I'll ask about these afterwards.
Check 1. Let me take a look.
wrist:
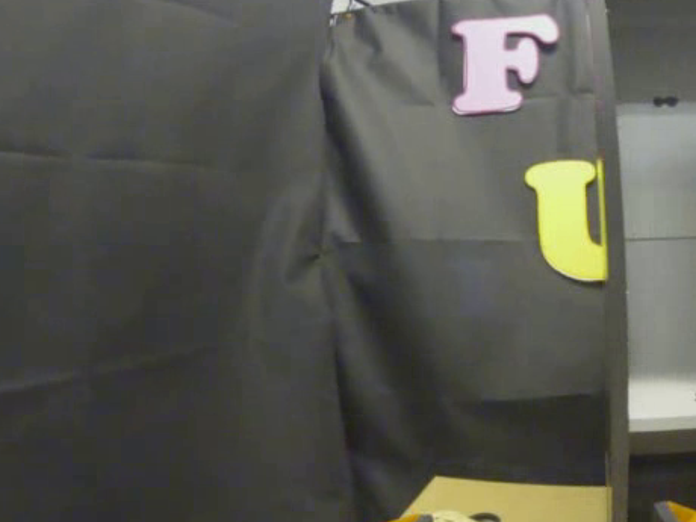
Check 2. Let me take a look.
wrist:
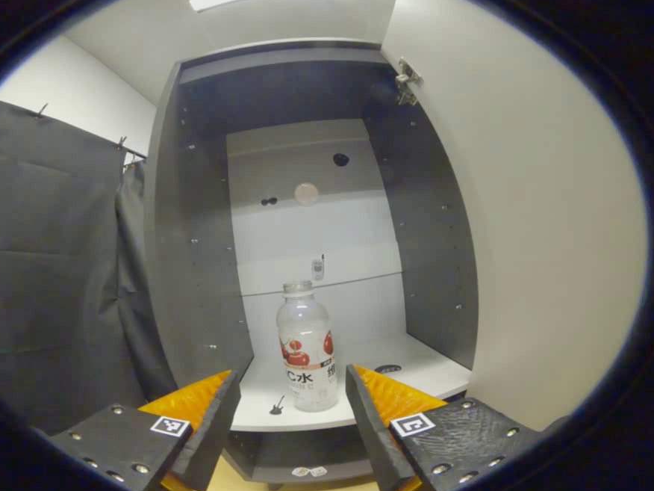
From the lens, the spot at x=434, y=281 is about 0.398m away.
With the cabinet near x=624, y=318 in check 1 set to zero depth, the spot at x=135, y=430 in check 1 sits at 0.483m.
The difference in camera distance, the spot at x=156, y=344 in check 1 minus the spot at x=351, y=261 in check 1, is -0.320m.
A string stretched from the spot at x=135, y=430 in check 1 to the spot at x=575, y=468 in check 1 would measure 0.987m.
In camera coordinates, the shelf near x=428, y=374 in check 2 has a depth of 0.322m.
